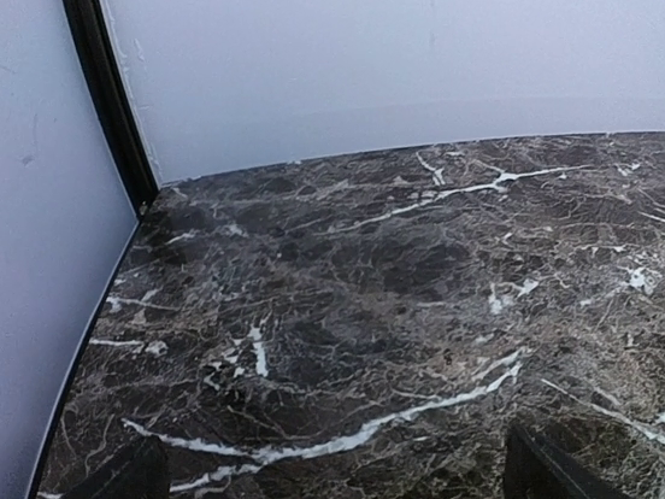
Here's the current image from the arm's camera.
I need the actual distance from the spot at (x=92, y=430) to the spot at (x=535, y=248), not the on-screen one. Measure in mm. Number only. 320
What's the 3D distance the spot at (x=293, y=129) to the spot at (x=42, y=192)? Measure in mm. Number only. 270
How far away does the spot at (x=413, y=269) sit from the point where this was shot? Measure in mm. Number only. 280
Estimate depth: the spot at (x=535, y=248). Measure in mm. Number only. 280
